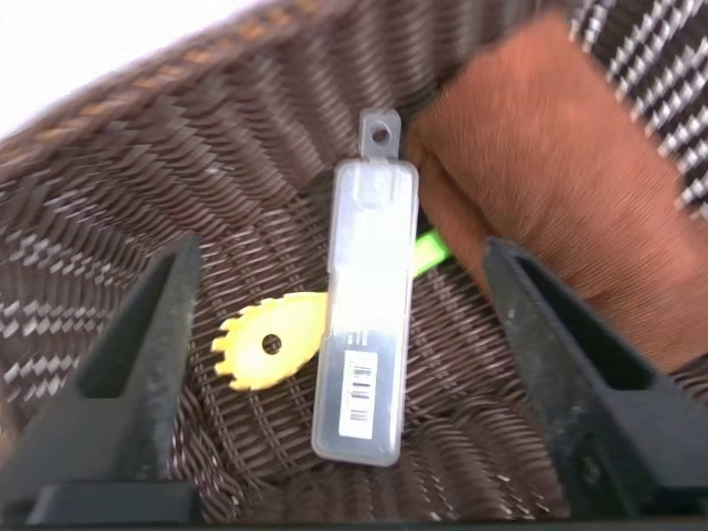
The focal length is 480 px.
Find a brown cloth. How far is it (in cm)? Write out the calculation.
Position in the image: (546, 174)
Opposite edges: (457, 76), (700, 354)
Size in the image = sqrt((700 - 457)**2 + (354 - 76)**2) = 369 px
Actual size ~ 12.5 cm
Distance from the camera = focal length * actual size / size in the image = 480 * 12.5 / 369 = 16.3 cm
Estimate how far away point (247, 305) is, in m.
0.245
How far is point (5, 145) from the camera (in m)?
0.172
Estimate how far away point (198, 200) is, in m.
0.227
